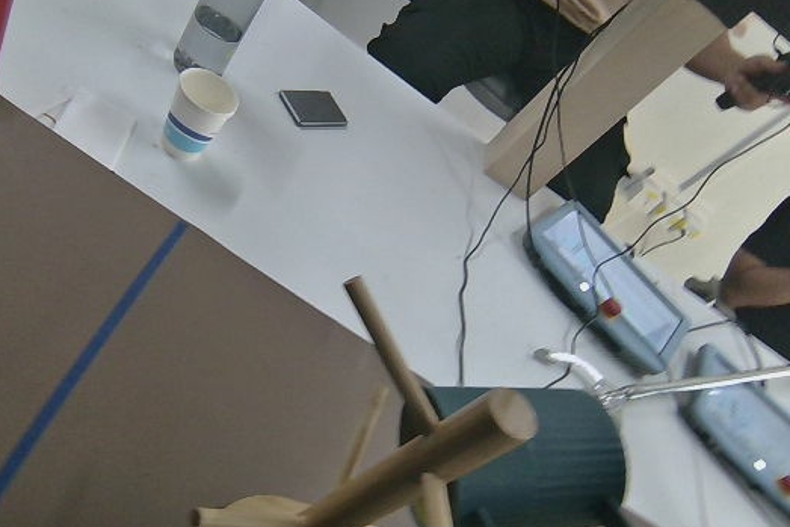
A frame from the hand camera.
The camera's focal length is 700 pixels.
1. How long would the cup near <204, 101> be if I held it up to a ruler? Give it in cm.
10.3
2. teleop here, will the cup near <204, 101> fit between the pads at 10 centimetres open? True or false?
True.
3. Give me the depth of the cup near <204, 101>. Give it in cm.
79.5
